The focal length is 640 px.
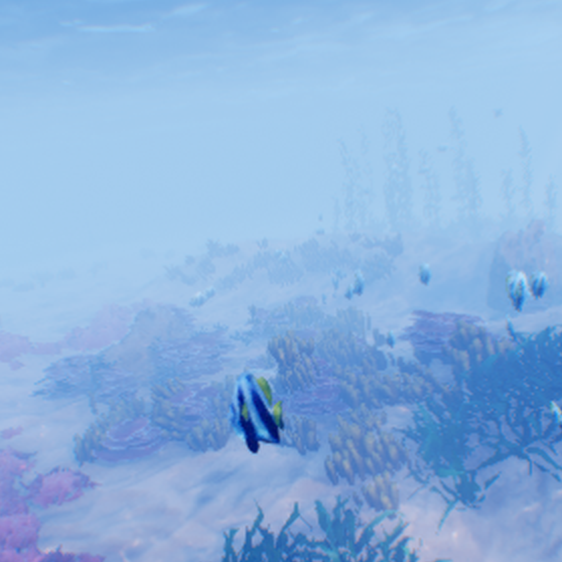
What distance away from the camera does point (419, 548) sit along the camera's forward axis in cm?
935

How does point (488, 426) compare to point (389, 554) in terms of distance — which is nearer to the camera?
point (389, 554)

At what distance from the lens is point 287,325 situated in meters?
22.0

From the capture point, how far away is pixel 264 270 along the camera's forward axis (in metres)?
32.0

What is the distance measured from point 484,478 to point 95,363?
12.7m

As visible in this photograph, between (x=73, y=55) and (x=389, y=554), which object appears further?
(x=73, y=55)

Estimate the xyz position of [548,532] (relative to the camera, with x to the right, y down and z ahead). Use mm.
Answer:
(3982, 3777, 9053)

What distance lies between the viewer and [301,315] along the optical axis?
2305 cm

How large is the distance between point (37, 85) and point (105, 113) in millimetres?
22201

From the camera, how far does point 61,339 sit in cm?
2673

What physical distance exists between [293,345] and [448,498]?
17.4ft

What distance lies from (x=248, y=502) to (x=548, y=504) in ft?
16.8

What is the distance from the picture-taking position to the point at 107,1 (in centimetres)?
2777

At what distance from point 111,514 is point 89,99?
49.0 meters

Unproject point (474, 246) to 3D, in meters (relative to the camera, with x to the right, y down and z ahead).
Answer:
(7.78, -1.12, 26.45)

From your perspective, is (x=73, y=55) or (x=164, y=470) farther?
(x=73, y=55)

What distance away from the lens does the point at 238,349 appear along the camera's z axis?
2188 centimetres

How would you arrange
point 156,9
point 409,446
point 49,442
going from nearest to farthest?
point 409,446, point 49,442, point 156,9

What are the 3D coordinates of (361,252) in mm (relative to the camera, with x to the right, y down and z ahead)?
(3587, -965, 29185)

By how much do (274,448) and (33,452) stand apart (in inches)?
239

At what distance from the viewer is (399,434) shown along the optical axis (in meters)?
12.2

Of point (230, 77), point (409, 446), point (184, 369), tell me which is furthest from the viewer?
point (230, 77)

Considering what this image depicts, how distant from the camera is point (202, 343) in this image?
64.3ft
